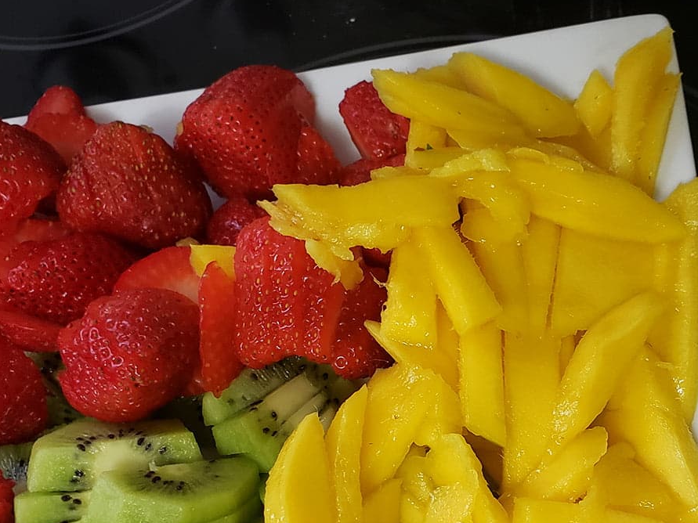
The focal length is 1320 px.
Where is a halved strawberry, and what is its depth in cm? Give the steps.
Position in the image: (281, 300)
Endpoints: (260, 219), (298, 356)
Span in pixels = √((298 - 260)² + (356 - 219)²) = 142 px
Physical span ≈ 3.8 cm
Distance = focal length × physical span / span in pixels = 1320 × 3.8 / 142 = 35.3 cm
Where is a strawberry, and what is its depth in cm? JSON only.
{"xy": [57, 274], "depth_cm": 38.3}
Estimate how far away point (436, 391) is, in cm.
33.5
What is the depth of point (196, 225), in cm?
40.0
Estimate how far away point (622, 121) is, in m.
0.379
